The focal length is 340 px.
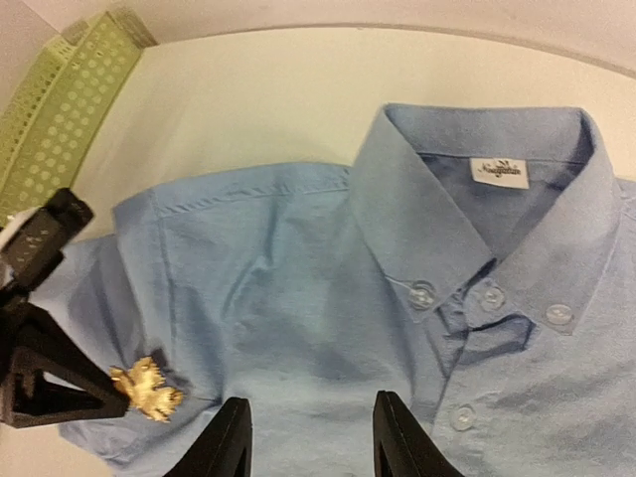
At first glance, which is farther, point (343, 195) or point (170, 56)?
point (170, 56)

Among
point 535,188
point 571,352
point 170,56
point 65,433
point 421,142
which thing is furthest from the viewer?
point 170,56

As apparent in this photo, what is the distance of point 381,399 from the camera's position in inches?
3.52

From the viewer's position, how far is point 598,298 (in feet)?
0.425

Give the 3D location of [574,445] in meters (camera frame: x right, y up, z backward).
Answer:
(0.133, -0.104, -0.114)

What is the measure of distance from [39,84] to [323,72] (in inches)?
18.60

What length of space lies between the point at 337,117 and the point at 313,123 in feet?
0.055

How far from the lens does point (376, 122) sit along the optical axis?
0.196 meters

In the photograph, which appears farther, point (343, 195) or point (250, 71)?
point (250, 71)

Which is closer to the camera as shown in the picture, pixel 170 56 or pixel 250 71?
pixel 250 71

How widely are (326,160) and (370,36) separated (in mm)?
120

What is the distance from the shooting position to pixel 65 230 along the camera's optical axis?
0.448 feet

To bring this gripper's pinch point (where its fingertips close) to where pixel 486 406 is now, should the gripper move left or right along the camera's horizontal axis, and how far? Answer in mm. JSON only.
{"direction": "right", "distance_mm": 85}

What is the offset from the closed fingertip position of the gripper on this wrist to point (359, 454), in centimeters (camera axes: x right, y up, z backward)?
(2.5, -5.9, -5.8)

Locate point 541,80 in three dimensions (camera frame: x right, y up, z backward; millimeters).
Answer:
(157, 108, -179)

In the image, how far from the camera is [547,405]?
12.6cm

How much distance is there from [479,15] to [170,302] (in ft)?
1.004

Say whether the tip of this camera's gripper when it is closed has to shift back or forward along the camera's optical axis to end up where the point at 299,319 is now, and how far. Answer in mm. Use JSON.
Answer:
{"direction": "forward", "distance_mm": 88}

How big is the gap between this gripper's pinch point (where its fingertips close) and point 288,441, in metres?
0.092

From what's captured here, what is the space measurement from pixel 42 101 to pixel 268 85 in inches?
9.63

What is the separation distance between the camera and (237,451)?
8.0 cm

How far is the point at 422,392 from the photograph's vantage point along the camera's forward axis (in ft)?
0.493

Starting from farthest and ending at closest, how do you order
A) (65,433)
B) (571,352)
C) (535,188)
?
(65,433) → (535,188) → (571,352)

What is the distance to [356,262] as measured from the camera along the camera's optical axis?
7.14 inches

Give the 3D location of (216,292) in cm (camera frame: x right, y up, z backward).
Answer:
(-5.7, -3.2, -20.0)

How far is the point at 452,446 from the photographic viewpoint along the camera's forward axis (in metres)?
0.137

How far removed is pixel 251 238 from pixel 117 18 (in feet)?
1.172
